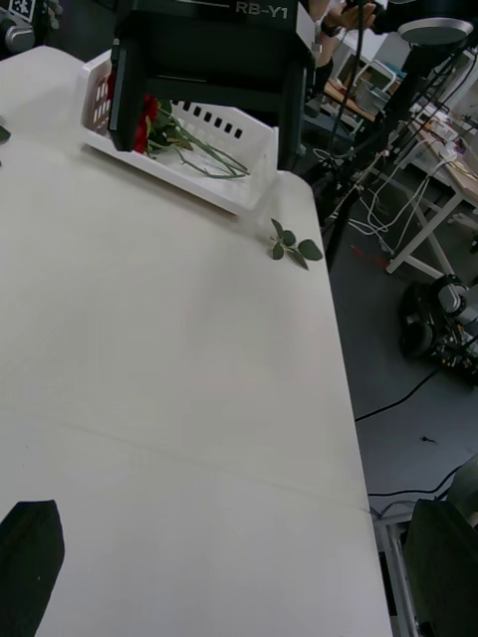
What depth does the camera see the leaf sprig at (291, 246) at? 77.8 cm
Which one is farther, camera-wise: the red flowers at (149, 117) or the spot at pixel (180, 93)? The red flowers at (149, 117)
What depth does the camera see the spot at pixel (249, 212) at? 72.0 cm
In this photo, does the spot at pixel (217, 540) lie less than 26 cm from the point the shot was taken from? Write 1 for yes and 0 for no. 0
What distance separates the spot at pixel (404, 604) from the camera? 56.5 cm
